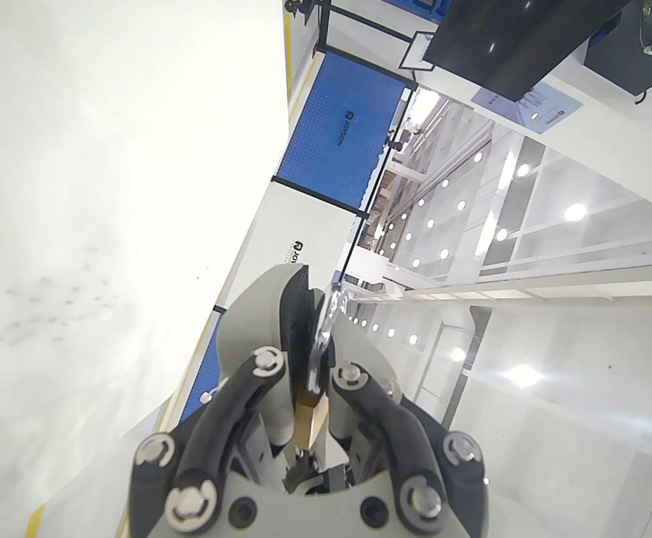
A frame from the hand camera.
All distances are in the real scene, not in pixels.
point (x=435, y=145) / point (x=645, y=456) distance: 5.70 m
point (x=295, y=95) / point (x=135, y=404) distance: 3.28 m
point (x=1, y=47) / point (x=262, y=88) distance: 0.33 m
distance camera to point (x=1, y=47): 0.11 m
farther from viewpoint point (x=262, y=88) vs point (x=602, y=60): Point (x=602, y=60)
